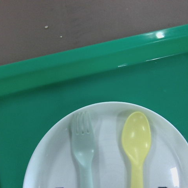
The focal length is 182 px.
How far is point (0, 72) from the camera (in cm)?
19.3
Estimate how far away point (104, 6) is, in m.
0.243
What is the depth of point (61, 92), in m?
0.221
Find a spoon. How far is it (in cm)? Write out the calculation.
Location: (137, 141)
Opposite edges: (123, 149), (149, 149)
Size in pixels = 149 - 123 = 26 px
Real size ~ 2.9 cm
Distance = focal length * real size / size in pixels = 182 * 2.9 / 26 = 20.3 cm
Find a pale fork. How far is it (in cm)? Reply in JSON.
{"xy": [84, 145], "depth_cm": 20.1}
